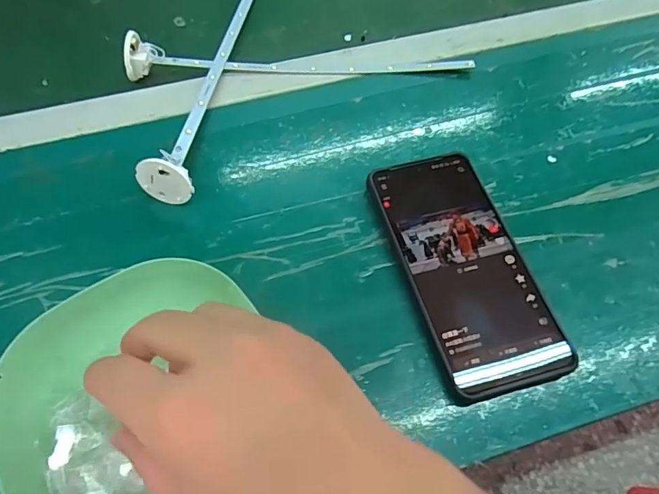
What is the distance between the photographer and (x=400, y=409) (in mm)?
260

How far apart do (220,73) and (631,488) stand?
1.087 meters

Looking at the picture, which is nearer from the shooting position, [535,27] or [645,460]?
[535,27]

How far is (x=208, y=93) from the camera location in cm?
37.0

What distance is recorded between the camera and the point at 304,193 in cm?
33.4

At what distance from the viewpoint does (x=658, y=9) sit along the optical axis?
0.478 metres

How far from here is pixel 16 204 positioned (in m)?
0.315

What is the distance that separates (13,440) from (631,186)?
0.425 metres

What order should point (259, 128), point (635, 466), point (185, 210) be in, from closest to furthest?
point (185, 210) < point (259, 128) < point (635, 466)

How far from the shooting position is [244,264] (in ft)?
0.990

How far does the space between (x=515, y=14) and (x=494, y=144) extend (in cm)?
19.5

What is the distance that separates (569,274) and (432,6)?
0.310 metres

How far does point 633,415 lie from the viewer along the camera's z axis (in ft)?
3.336

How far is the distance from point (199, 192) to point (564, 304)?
0.838 ft

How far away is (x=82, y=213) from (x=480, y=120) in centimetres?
31.2

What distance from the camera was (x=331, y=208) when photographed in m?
0.329

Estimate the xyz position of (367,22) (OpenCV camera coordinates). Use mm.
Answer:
(37, -219, 451)

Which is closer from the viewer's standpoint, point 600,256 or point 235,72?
point 600,256

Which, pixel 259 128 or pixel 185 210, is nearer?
pixel 185 210

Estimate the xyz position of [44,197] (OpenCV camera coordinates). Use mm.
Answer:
(-205, -35, 319)

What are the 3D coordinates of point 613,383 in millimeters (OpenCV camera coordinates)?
(165, 79, 277)

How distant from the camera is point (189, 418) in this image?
14.4 cm

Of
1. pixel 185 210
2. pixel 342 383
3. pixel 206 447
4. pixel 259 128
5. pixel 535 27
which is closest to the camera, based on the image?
pixel 206 447
